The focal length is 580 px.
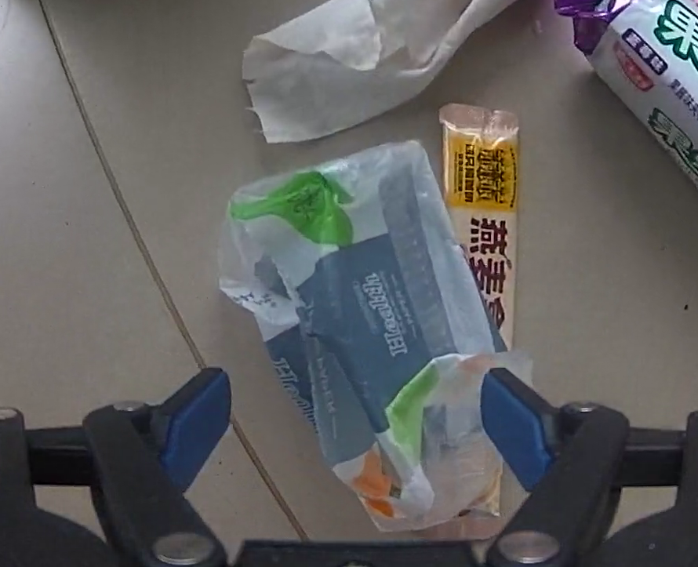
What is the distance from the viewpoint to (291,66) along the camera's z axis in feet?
0.638

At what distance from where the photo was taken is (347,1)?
0.188 meters

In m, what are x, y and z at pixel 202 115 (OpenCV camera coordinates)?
(-0.055, -0.062, 0.207)

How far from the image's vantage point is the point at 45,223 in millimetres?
209

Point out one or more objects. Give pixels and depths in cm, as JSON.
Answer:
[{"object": "knotted tissue", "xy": [434, 16], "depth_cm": 18.3}, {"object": "yellow snack stick wrapper", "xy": [485, 211], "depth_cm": 19.5}]

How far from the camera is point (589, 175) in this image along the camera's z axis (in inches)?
7.92

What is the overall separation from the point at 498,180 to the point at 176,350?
131mm

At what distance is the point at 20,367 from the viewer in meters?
0.209

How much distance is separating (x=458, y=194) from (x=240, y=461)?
0.406 ft

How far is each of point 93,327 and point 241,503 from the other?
3.43 inches

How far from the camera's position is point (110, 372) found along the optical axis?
8.17 inches

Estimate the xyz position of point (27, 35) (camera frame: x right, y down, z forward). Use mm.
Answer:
(-143, -106, 210)

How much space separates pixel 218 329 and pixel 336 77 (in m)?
0.099

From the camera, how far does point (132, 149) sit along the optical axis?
0.208m

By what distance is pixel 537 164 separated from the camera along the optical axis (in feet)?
0.663
